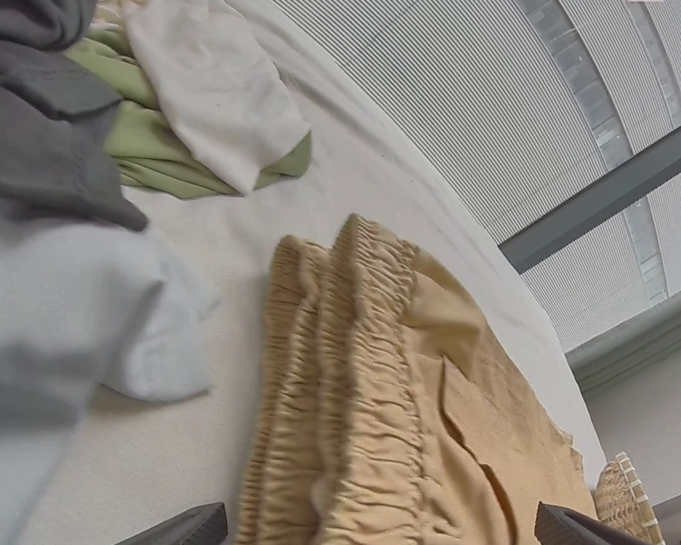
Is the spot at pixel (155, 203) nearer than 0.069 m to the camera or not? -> No.
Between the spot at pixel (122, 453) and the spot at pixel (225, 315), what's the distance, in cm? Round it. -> Roughly 6 cm.
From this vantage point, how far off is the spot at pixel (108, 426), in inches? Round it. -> Roughly 3 in.
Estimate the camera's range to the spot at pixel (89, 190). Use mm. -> Roughly 78 mm.
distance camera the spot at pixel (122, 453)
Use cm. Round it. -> Roughly 7 cm.
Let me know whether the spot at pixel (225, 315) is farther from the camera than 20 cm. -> No.
